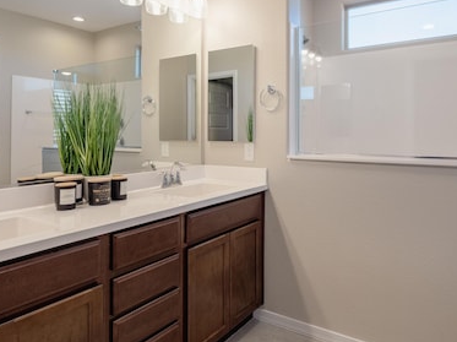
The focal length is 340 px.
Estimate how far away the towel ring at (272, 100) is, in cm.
227.0
